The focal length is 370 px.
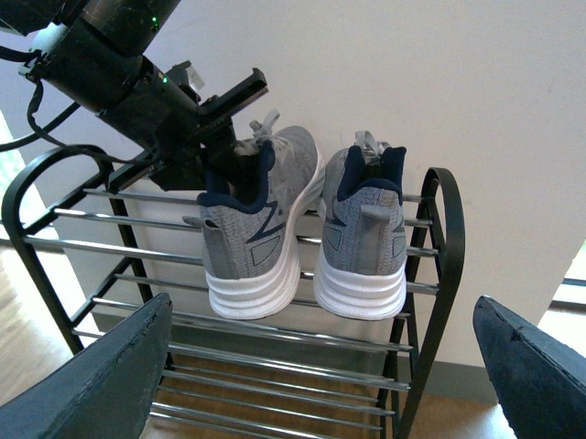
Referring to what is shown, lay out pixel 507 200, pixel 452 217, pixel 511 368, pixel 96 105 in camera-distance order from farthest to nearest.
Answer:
pixel 507 200 > pixel 452 217 > pixel 96 105 > pixel 511 368

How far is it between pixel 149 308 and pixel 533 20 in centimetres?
50.1

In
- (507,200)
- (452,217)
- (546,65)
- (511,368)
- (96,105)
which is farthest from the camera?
(507,200)

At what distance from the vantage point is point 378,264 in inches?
11.02

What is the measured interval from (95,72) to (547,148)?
0.522m

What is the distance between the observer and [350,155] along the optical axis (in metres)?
0.305

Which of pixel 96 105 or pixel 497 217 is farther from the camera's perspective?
pixel 497 217

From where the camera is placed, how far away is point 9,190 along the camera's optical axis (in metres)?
0.412

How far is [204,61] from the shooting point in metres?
0.483

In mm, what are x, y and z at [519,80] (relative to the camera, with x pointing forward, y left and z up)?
(438, -275, 174)

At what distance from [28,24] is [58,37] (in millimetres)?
15

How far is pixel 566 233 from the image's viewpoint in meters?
0.537

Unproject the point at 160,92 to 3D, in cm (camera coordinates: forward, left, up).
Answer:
(26.5, 9.7, 9.6)

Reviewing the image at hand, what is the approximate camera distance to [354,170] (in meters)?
0.293

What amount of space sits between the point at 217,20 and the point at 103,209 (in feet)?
1.264

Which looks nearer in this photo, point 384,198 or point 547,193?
point 384,198

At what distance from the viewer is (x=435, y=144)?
0.496 meters

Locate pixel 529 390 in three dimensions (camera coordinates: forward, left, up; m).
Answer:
(0.079, -0.051, -0.036)

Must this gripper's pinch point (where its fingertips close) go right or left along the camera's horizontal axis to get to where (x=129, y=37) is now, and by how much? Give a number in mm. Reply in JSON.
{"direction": "left", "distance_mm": 113}

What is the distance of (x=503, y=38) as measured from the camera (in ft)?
1.366

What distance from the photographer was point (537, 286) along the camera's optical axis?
60.1 cm

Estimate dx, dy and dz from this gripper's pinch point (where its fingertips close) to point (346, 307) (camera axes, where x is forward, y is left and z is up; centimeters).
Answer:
(19.3, -3.5, -4.5)

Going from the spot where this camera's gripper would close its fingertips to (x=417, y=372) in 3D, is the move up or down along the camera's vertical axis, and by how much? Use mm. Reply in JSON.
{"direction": "down", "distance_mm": 156}

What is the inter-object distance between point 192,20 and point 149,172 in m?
0.268

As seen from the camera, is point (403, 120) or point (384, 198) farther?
point (403, 120)

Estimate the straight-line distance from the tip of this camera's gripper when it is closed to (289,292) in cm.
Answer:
23.4

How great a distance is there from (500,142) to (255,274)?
0.387 meters
